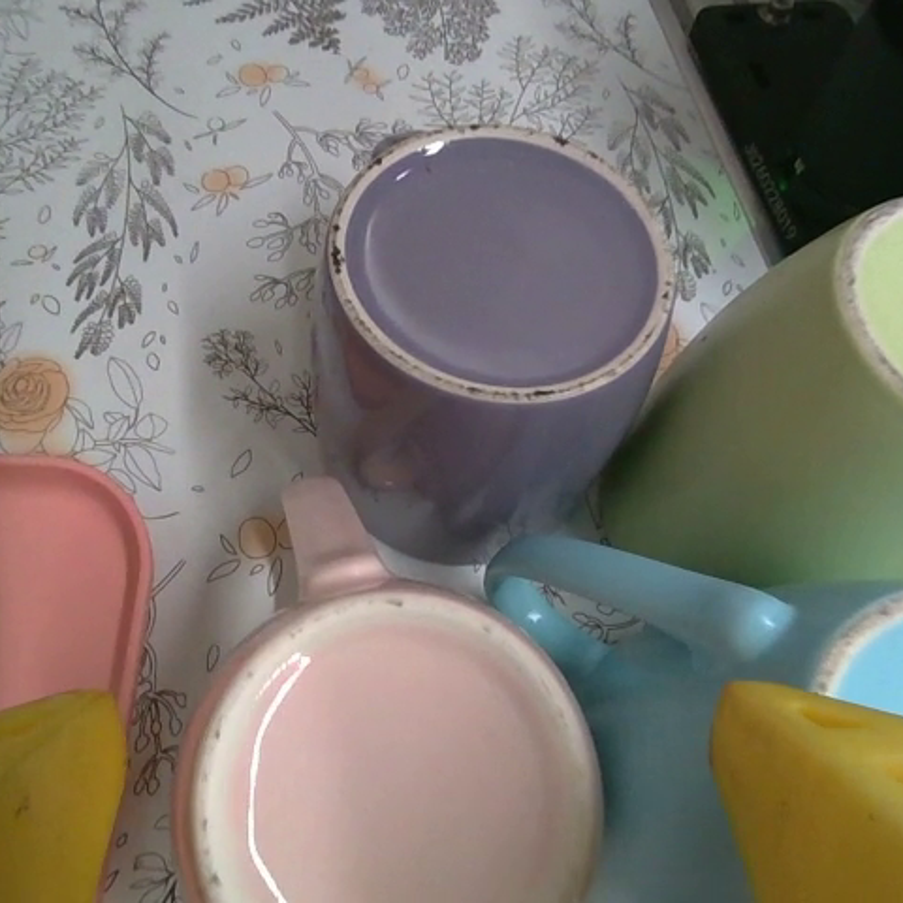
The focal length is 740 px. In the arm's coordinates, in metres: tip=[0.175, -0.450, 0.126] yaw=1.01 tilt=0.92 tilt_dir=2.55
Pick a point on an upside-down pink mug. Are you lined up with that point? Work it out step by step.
Upside-down pink mug: at (388, 755)
Spot straight below the gripper: (415, 725)
Gap right in the image ≈ -0.004 m
Gap up in the image ≈ -0.004 m
Image right, in the arm's axes = (cos(yaw), sin(yaw)) = (cos(1.01), sin(1.01)) = (0.532, 0.847)
Image up, in the arm's axes = (-sin(yaw), cos(yaw)) = (-0.847, 0.532)
Move = gap right × image right + gap up × image up = -0.004 × (0.532, 0.847) + (-0.004) × (-0.847, 0.532) = (0.001, -0.006) m
Target = tip + move = (0.175, -0.450) + (0.001, -0.006) = (0.176, -0.456) m
Length of the move = √(0.001² + (-0.006)²) = 0.006 m
Lined up (within 0.02 m)? 0.006 < 0.02, so yes
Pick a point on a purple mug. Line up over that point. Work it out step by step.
Purple mug: at (491, 283)
Spot straight below the gripper: (415, 725)
Gap right in the image ≈ 0.018 m
Gap up in the image ≈ 0.087 m
Image right, in the arm's axes = (cos(yaw), sin(yaw)) = (cos(1.01), sin(1.01)) = (0.532, 0.847)
Image up, in the arm's axes = (-sin(yaw), cos(yaw)) = (-0.847, 0.532)
Move = gap right × image right + gap up × image up = 0.018 × (0.532, 0.847) + 0.087 × (-0.847, 0.532) = (-0.064, 0.062) m
Target = tip + move = (0.175, -0.450) + (-0.064, 0.062) = (0.111, -0.388) m
Length of the move = √((-0.064)² + 0.062²) = 0.089 m
Already lined up (within 0.02 m)? 0.089 ≥ 0.02, so no
